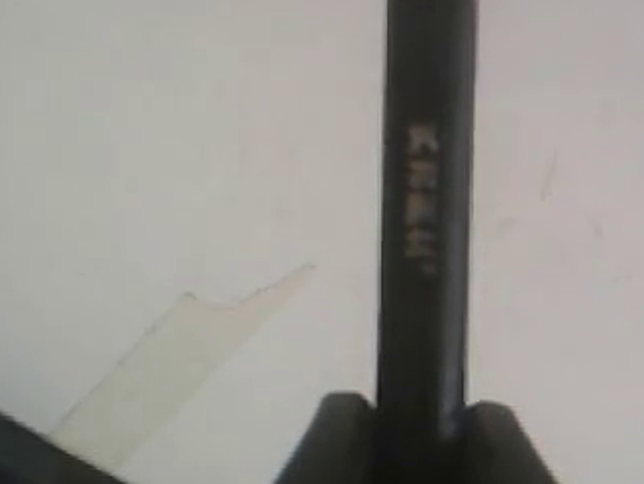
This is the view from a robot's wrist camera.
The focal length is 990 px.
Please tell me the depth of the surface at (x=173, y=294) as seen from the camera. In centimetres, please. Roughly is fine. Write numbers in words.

twenty-five centimetres

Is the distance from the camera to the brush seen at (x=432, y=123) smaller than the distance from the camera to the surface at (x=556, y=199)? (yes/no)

yes

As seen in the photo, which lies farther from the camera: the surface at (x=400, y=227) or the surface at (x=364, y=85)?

the surface at (x=364, y=85)

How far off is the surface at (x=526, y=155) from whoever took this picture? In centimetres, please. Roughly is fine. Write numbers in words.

twenty-four centimetres

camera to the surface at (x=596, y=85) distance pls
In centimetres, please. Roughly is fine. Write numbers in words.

twenty-four centimetres

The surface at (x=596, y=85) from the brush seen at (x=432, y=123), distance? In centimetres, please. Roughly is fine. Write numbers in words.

fifteen centimetres

